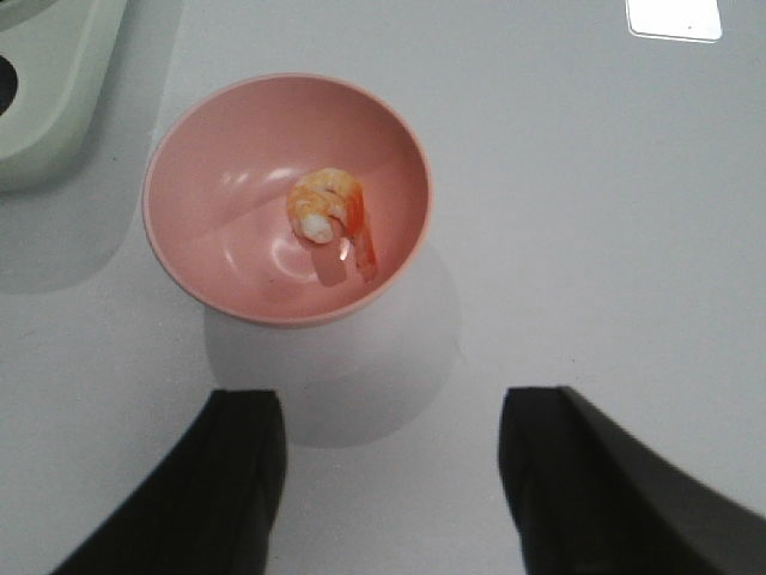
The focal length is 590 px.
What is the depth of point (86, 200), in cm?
33.7
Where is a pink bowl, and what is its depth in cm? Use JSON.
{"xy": [224, 168], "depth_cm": 31.3}
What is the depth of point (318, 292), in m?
0.310
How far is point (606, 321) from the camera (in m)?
0.323
